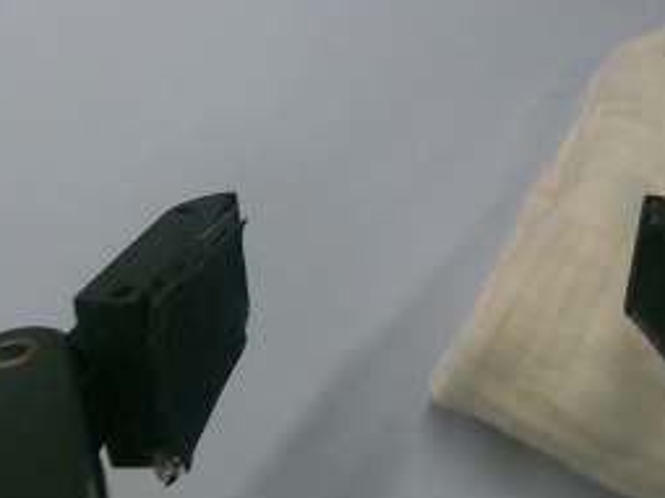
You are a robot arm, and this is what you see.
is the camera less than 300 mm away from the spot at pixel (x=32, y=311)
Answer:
Yes.
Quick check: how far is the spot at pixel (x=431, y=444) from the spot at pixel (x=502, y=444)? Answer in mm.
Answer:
18 mm.
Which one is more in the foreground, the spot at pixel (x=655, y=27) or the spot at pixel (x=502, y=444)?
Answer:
The spot at pixel (x=502, y=444).
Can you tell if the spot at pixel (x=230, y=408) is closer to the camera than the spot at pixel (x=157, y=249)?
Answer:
No.
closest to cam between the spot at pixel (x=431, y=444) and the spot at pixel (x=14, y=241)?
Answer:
The spot at pixel (x=431, y=444).
